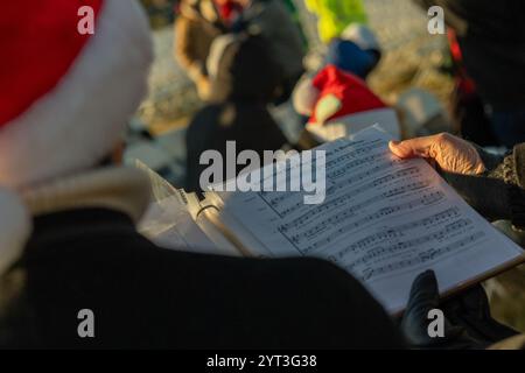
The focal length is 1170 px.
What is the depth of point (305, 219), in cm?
182.1
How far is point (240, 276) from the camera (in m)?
1.517
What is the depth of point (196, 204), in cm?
185.9
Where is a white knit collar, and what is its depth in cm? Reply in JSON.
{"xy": [92, 192], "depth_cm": 151.1}
